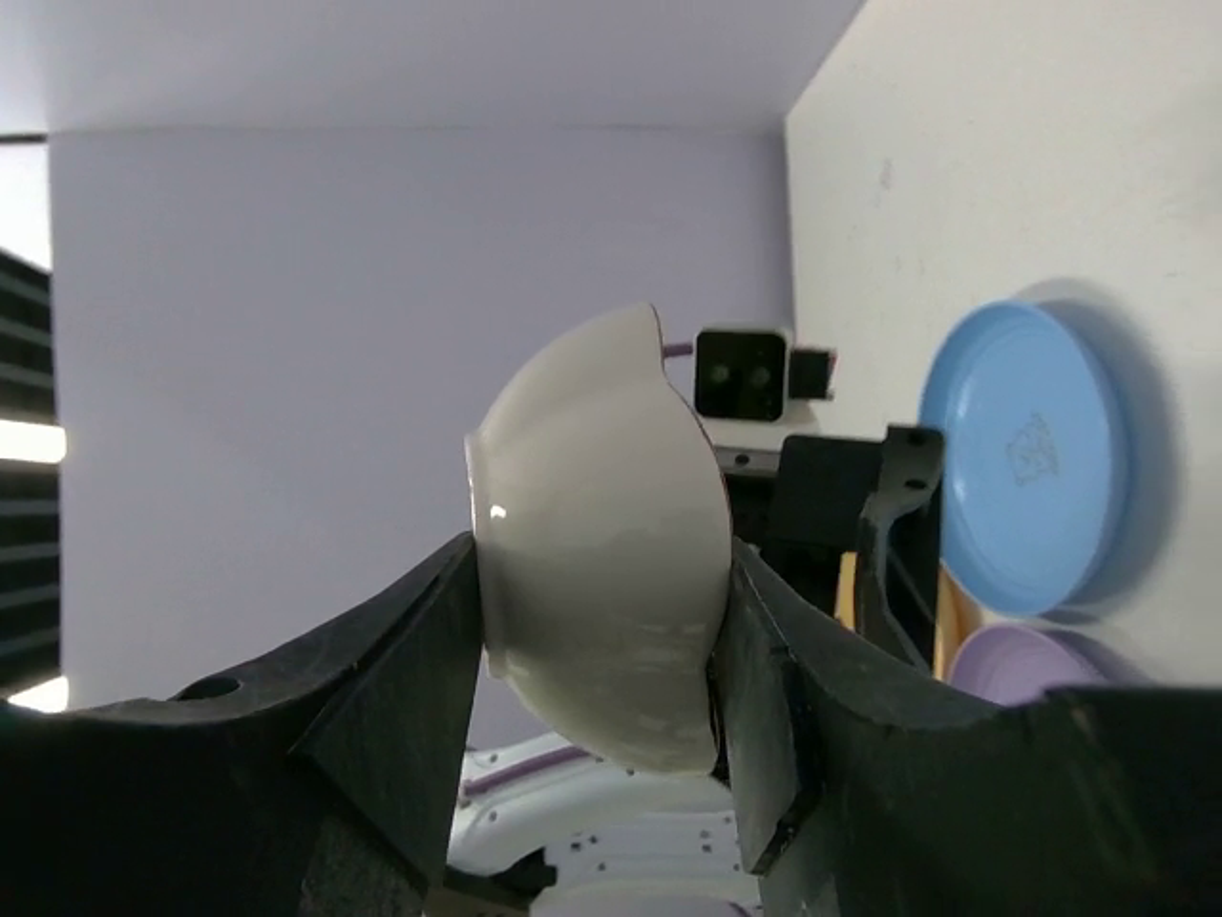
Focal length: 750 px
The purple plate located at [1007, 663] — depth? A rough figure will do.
496 mm
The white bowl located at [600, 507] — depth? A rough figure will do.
130 mm
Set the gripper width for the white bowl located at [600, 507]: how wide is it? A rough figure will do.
44 mm
